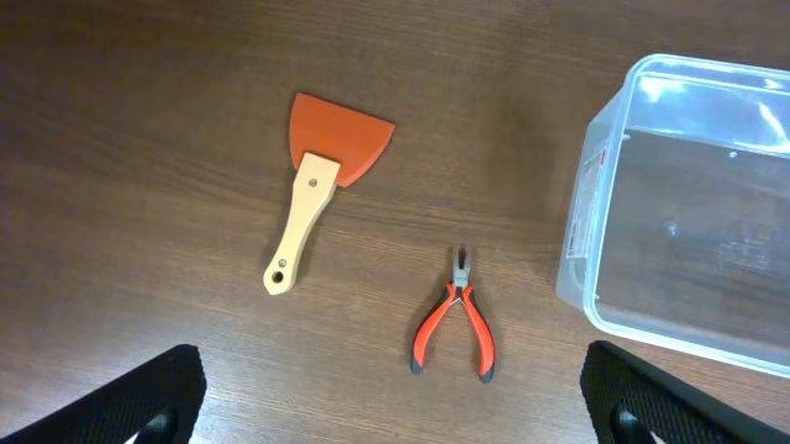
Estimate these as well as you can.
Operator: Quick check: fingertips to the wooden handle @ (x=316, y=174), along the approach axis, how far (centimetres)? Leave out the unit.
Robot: 26.9
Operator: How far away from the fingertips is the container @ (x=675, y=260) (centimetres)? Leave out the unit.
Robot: 34.5
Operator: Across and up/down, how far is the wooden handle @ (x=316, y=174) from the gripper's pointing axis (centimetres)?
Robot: left by 7.1, then down by 4.7
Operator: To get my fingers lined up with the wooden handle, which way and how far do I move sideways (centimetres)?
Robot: left by 7.1
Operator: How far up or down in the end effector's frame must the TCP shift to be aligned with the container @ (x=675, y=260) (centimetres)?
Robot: down by 10.7
